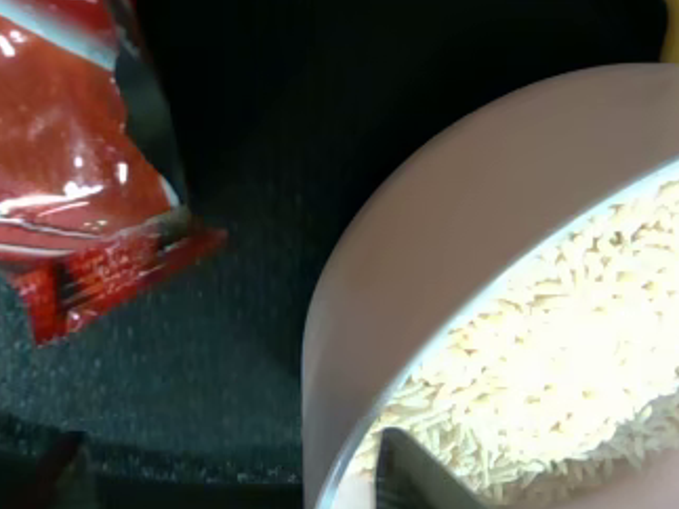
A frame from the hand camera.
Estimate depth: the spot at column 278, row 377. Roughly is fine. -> ~14 cm
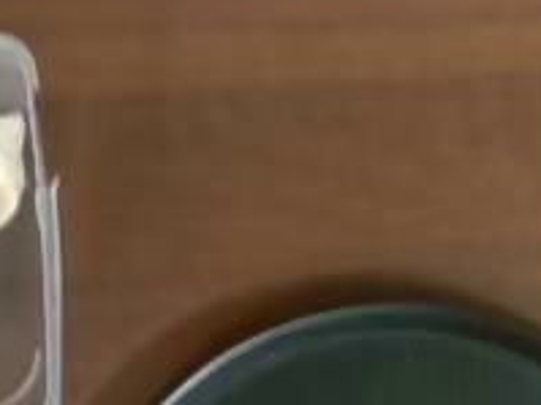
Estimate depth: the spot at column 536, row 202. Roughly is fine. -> ~52 cm
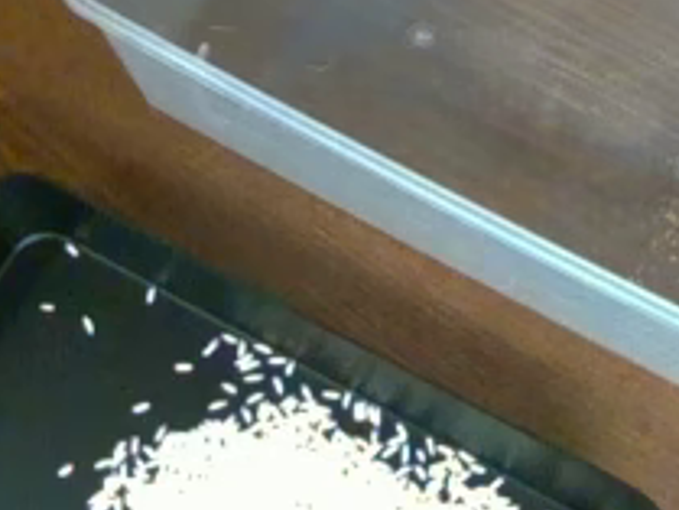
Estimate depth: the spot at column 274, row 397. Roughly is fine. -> ~39 cm
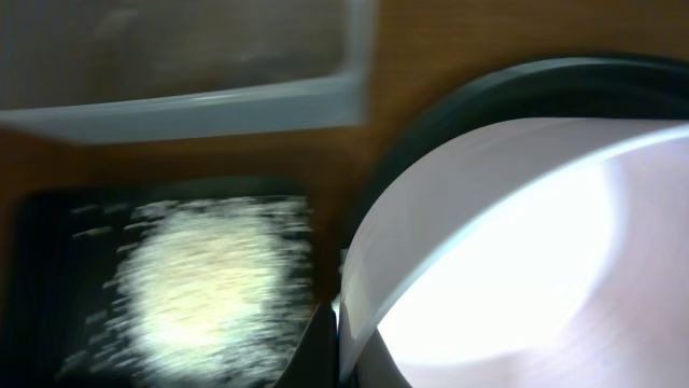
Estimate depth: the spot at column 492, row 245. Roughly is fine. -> ~13 cm
